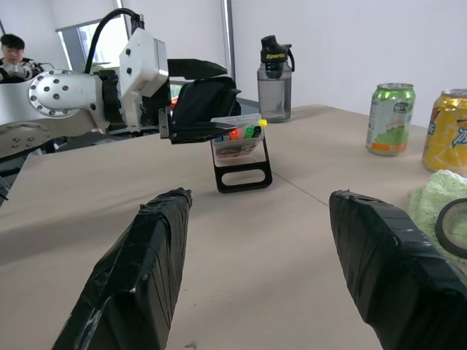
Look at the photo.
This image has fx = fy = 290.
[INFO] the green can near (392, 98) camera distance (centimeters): 42.6
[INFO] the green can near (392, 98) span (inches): 4.4
